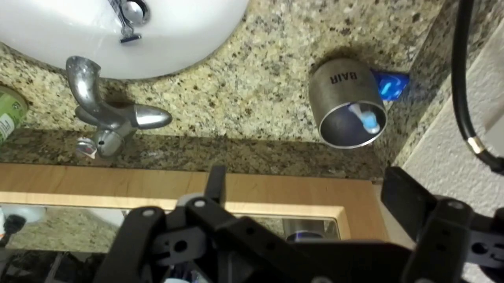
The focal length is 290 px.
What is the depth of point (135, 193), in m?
0.433
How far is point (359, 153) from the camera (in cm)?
50.5
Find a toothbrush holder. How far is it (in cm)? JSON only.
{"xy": [341, 94], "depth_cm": 33.0}
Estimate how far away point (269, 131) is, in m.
0.505
